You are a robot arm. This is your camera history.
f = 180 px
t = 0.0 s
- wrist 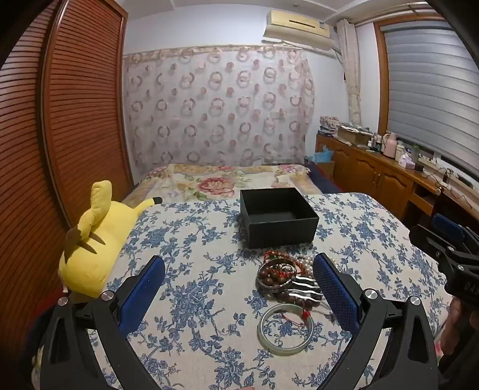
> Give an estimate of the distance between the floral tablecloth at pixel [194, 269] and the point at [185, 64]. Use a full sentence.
The 3D distance between the floral tablecloth at pixel [194, 269] and the point at [185, 64] comes to 221 cm.
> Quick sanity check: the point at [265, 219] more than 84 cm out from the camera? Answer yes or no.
no
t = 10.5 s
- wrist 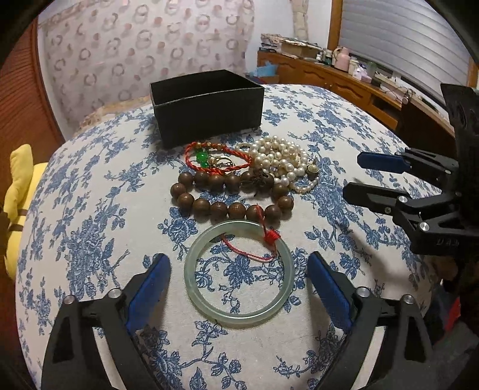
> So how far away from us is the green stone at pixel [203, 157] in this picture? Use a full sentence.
Seen from the camera, the green stone at pixel [203, 157] lies at a depth of 18 cm.
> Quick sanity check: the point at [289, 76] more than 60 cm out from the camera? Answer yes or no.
yes
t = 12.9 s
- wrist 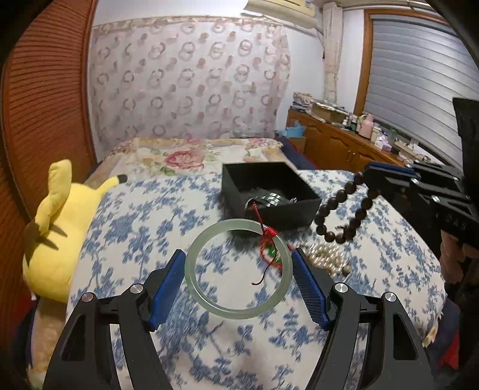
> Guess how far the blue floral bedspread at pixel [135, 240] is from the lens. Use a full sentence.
The camera sees the blue floral bedspread at pixel [135, 240] at a depth of 23 cm.
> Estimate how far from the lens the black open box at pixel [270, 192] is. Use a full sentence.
The estimated depth of the black open box at pixel [270, 192] from the camera is 35 cm.
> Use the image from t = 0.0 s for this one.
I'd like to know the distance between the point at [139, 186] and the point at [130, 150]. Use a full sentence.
A straight line from the point at [139, 186] to the point at [130, 150] would be 116 cm long.
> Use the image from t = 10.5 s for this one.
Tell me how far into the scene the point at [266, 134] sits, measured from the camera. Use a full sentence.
The distance between the lens and the point at [266, 134] is 22 cm.
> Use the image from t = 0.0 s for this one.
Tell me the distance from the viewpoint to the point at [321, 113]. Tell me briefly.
The point at [321, 113] is at a depth of 205 cm.
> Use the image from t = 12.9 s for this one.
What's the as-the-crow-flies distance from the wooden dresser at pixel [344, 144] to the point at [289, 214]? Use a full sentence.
The estimated distance from the point at [289, 214] to the wooden dresser at pixel [344, 144] is 155 cm.
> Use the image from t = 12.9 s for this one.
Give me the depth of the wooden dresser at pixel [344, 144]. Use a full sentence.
The wooden dresser at pixel [344, 144] appears at a camera distance of 141 cm.
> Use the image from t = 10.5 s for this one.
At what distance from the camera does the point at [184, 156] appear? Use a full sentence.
As far as I can tell, the point at [184, 156] is 19 cm from the camera.
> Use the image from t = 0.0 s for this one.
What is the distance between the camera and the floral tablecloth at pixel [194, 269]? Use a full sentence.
Relative to the camera, the floral tablecloth at pixel [194, 269] sits at a depth of 28 cm.
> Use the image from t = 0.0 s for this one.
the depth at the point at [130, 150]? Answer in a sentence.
The camera's distance to the point at [130, 150] comes out to 195 cm.
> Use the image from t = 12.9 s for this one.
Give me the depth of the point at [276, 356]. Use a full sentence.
Seen from the camera, the point at [276, 356] lies at a depth of 13 cm.
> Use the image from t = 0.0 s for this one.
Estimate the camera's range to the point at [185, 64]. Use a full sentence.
Measured from the camera, the point at [185, 64] is 159 cm away.
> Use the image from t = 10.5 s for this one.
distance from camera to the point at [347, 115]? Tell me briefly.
The point at [347, 115] sits 29 cm from the camera.
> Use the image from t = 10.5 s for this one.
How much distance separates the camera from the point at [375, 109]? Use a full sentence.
Along the camera's viewing axis, the point at [375, 109] is 88 cm out.
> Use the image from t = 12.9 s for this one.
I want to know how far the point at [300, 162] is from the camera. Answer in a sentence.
The camera's distance to the point at [300, 162] comes out to 123 cm.
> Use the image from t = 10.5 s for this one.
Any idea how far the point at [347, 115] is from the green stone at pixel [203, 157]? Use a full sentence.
distance from the point at [347, 115] to the green stone at pixel [203, 157] is roughly 30 cm
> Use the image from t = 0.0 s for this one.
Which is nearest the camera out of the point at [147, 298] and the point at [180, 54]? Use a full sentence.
In the depth comparison of the point at [147, 298] and the point at [180, 54], the closer one is the point at [147, 298].
